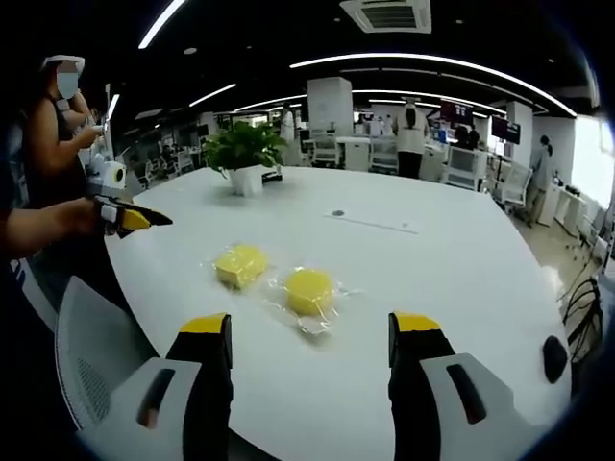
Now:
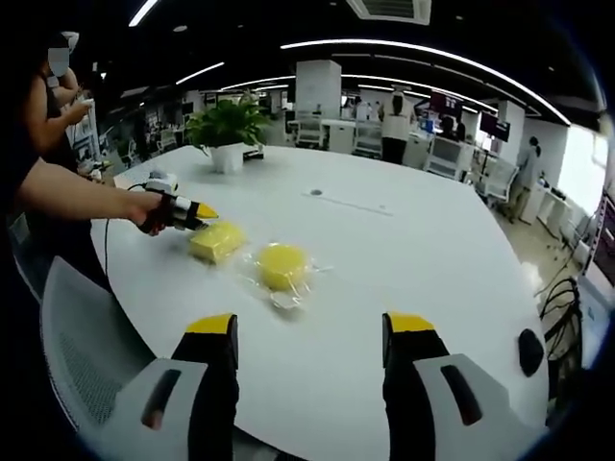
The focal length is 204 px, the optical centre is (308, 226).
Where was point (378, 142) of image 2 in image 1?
[393, 157]
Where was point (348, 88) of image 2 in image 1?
[359, 104]
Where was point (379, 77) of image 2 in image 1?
[388, 90]
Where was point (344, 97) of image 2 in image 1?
[356, 113]
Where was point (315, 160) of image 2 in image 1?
[334, 180]
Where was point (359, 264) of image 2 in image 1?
[386, 285]
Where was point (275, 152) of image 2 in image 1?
[293, 173]
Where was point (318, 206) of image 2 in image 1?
[341, 227]
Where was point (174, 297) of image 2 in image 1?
hidden
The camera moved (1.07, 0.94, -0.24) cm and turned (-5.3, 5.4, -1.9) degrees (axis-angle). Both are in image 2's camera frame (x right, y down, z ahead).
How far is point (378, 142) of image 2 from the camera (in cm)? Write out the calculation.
Match in image 1: (393, 157)
Lens distortion: too large to triangulate
Depth by eye ~ 286.5 cm
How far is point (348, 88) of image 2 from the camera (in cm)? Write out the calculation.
Match in image 1: (359, 104)
Lens distortion: too large to triangulate
Depth by eye ~ 509.7 cm
